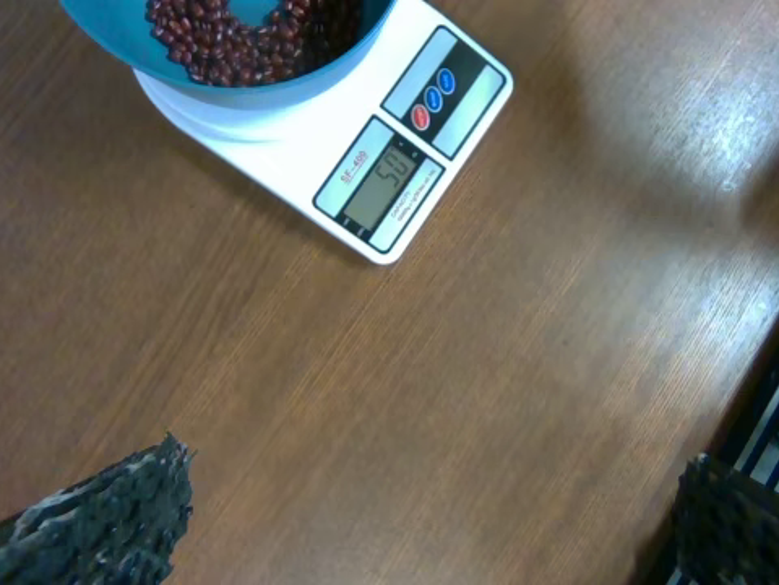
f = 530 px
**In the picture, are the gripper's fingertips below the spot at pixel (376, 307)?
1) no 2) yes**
2)

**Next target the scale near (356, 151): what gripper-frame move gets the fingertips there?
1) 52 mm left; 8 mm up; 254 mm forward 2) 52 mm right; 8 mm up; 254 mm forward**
1)

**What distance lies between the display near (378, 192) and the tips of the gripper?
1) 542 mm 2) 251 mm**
2)

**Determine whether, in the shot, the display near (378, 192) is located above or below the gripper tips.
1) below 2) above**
2)

